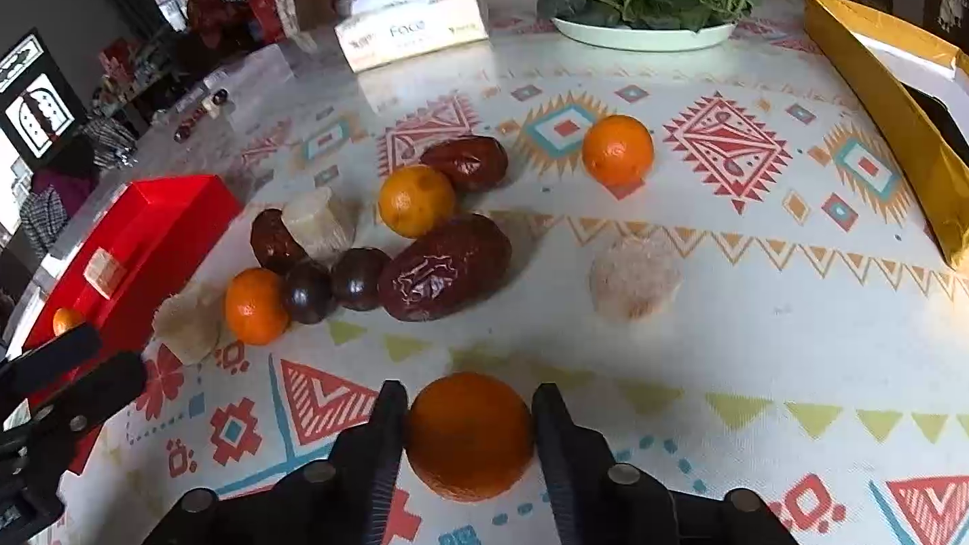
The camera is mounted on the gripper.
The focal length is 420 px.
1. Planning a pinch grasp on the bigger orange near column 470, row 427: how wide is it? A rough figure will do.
around 0.03 m
